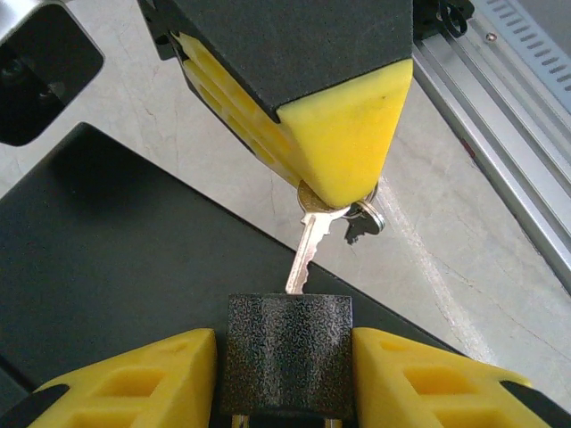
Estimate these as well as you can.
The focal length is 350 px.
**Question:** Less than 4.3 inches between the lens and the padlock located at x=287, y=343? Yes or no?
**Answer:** Yes.

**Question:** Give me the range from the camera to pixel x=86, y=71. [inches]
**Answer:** 4.4 inches.

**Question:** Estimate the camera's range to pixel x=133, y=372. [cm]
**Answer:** 7.0 centimeters.

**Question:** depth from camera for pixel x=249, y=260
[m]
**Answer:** 0.104 meters.

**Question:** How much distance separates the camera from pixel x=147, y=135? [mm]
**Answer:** 326 millimeters.

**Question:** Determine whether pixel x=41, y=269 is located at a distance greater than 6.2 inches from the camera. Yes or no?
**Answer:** No.

